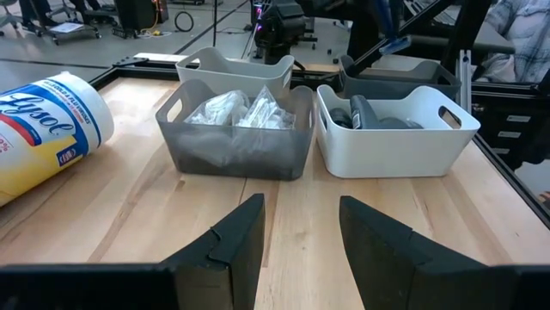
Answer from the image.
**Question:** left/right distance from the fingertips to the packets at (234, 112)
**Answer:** 7.1 cm to the left

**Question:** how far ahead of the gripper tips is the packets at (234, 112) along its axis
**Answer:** 28.7 cm

